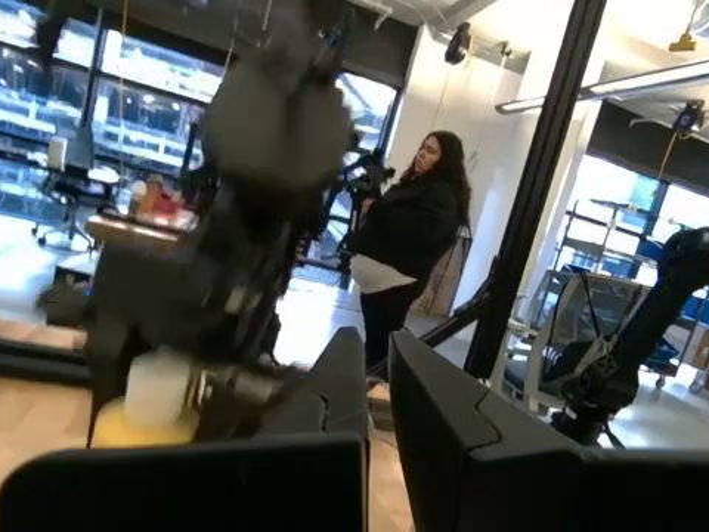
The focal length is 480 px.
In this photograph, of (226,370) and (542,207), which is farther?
(542,207)

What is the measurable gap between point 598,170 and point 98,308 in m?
5.359

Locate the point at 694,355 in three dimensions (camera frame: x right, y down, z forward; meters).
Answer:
(3.523, 0.926, 4.959)

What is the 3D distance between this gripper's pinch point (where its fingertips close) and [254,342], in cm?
16.1

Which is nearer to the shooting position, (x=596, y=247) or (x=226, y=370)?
(x=226, y=370)

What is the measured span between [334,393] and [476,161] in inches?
192.20

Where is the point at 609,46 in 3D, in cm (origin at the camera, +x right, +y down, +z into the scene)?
(189.3, -163.0, 357.4)

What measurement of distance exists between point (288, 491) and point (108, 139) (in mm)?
4717

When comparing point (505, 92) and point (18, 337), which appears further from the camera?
point (505, 92)

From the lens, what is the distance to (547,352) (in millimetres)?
2130

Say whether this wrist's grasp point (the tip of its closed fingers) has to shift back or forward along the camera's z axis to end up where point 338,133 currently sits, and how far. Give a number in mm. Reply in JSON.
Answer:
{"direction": "forward", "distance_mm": 117}

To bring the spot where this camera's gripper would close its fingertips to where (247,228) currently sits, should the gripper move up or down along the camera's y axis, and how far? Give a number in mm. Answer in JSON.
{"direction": "up", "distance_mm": 40}

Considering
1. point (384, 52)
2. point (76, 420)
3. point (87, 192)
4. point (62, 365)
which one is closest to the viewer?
point (76, 420)

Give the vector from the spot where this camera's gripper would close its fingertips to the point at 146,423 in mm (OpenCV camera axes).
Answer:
(-110, 57, 123)

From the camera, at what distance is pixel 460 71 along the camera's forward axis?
455.8 centimetres

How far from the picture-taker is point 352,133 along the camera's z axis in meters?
0.232

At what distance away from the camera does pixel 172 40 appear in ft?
13.405

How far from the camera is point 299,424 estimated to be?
0.064 m

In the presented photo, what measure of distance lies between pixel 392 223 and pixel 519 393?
0.989 metres

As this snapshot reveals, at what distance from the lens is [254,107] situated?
0.214m

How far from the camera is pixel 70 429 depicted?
0.517m

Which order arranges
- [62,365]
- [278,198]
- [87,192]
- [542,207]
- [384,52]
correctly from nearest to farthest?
1. [278,198]
2. [62,365]
3. [542,207]
4. [87,192]
5. [384,52]

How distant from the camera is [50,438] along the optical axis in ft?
1.623

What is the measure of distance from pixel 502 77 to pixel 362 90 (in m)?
1.344

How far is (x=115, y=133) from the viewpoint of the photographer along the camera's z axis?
4097 mm

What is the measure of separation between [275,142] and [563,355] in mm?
2117

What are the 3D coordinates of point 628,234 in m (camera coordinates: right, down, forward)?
(2.792, -0.323, 4.901)
